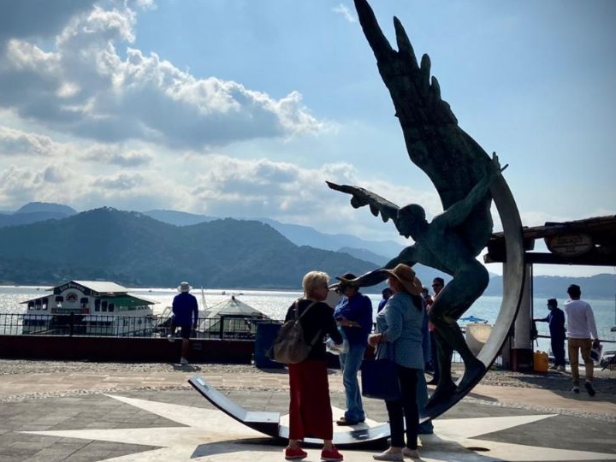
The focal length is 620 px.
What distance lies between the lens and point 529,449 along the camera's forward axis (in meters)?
6.57

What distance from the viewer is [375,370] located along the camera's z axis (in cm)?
573

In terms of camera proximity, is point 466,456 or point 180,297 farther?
point 180,297

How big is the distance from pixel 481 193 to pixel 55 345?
12.4m

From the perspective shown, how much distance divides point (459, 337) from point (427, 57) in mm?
3363

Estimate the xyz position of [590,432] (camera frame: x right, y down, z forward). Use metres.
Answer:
(3.45, 2.46, 7.79)

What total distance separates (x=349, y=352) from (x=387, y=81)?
11.2 ft

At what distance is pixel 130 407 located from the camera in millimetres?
8369

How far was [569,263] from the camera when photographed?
16078mm

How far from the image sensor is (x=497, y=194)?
24.6 ft

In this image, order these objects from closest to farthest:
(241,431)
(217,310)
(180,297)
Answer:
(241,431) < (180,297) < (217,310)

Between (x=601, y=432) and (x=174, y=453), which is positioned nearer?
(x=174, y=453)

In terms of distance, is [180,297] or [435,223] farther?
[180,297]

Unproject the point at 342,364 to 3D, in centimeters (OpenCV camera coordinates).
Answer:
(45, 177, 823)

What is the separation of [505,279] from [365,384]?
3133 mm

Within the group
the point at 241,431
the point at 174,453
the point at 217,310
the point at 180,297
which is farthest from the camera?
the point at 217,310

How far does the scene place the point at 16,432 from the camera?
6.52 m

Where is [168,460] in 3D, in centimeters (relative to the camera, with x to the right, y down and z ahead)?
(-126, 206, 550)

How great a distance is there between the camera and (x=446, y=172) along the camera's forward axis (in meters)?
7.68

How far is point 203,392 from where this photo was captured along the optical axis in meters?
6.73

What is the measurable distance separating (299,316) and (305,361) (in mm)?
422

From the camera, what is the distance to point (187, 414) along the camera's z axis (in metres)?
8.09

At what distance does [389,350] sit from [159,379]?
7262 mm
